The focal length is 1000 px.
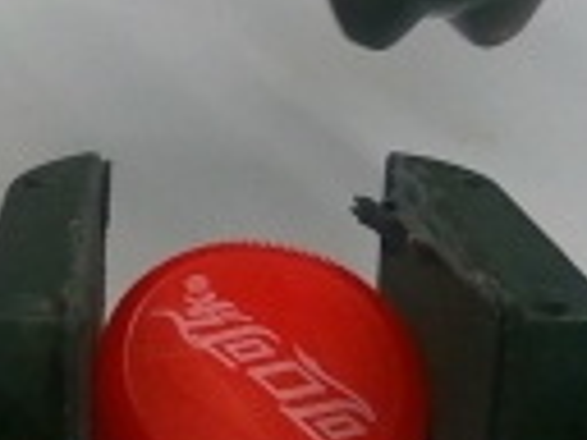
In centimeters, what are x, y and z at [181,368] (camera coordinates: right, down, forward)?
(-1.0, 1.3, 8.6)

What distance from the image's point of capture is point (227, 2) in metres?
0.324

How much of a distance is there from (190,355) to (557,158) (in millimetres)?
222

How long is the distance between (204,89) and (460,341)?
22.3 centimetres

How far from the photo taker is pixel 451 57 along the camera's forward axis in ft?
1.029

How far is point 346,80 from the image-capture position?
30.5 centimetres

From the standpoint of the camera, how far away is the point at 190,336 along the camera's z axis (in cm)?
8.8

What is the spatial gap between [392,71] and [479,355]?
0.234 m

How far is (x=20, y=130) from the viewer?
283 millimetres

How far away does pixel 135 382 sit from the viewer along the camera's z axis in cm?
8.4

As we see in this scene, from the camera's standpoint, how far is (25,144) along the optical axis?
280 mm

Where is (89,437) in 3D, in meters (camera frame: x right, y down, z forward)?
(-0.017, 0.018, 0.083)

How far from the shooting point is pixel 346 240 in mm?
269

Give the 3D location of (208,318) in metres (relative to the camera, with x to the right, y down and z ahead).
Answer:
(-0.008, 0.009, 0.089)

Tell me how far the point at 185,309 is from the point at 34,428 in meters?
0.020

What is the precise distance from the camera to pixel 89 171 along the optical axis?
100 millimetres
